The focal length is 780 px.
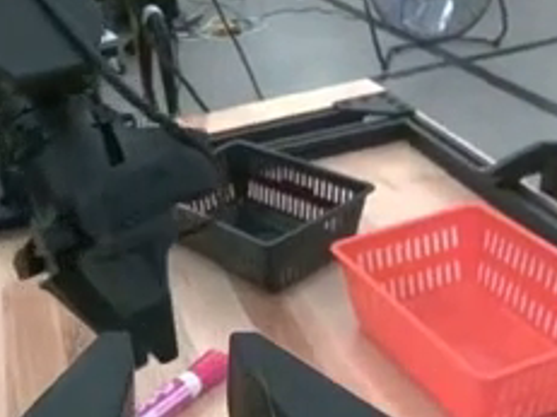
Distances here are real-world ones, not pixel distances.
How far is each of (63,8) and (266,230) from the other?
0.35m

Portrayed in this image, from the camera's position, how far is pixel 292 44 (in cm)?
370.9

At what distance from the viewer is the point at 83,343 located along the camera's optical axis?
54.1 centimetres

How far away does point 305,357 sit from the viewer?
1.706ft

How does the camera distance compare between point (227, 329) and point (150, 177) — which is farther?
point (227, 329)

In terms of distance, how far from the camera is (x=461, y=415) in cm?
45.1

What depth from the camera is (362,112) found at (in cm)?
83.3

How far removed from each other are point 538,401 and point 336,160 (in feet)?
1.22

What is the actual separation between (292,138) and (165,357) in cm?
42.2

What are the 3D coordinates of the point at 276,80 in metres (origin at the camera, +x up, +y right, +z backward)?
(0.527, -0.025, -3.325)

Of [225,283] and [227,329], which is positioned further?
[225,283]

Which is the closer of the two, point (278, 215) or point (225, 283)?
point (225, 283)

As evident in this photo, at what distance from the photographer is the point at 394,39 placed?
3.72 meters

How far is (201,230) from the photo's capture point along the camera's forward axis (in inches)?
23.69

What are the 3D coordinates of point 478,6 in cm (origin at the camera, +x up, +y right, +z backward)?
(84.9, 80.7, -356.0)

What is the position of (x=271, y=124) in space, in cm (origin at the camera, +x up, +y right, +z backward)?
(8.7, -1.1, -83.3)

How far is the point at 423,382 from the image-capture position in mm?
480

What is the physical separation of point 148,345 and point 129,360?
328 mm

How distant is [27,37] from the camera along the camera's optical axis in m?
0.35

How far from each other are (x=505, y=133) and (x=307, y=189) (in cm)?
227.1

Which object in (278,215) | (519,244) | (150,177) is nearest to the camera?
(150,177)

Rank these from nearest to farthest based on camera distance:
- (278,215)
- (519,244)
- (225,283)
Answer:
1. (519,244)
2. (225,283)
3. (278,215)

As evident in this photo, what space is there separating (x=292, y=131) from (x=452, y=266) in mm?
286
